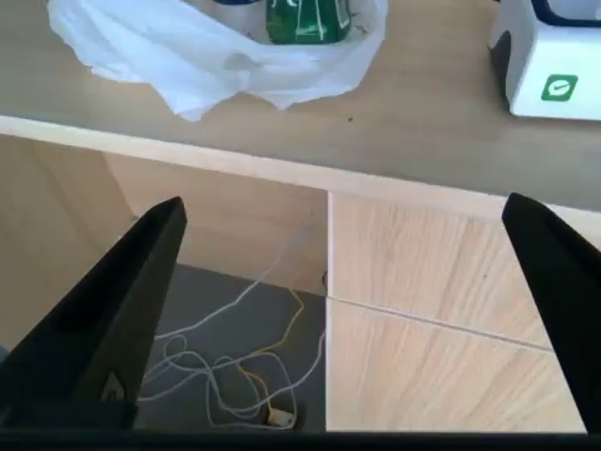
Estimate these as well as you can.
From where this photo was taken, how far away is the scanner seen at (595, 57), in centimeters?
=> Depth: 24.6 centimeters.
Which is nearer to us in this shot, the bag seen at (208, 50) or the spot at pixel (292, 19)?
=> The bag seen at (208, 50) sits closer.
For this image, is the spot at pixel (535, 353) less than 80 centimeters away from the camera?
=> yes
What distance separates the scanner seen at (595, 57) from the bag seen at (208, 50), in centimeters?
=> About 24.0 centimeters.
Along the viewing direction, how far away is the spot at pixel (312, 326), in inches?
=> The spot at pixel (312, 326) sits about 47.5 inches away.
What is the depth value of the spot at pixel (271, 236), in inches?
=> I'd say 44.5 inches.
